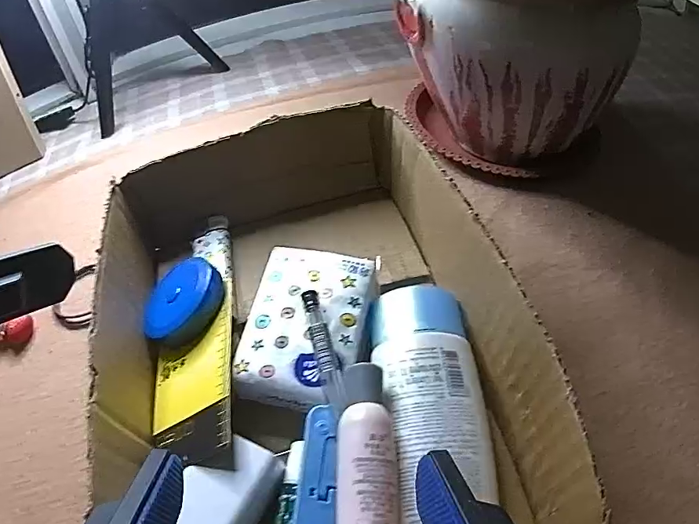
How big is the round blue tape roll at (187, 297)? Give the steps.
True span ≈ 4.7 cm
Edge pixels: (158, 343), (210, 263)
Span in pixels = √((210 - 158)² + (343 - 263)²) = 95 px
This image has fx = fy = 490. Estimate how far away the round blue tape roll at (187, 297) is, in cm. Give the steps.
Distance from the camera = focal length × true span / span in pixels = 490 × 4.7 / 95 = 24.2 cm
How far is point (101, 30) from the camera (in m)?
0.363
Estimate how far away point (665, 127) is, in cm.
30.4
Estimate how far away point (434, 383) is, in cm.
18.7
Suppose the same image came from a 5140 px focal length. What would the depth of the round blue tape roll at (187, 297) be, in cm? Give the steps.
Distance from the camera = focal length × true span / span in pixels = 5140 × 4.7 / 95 = 254.3 cm
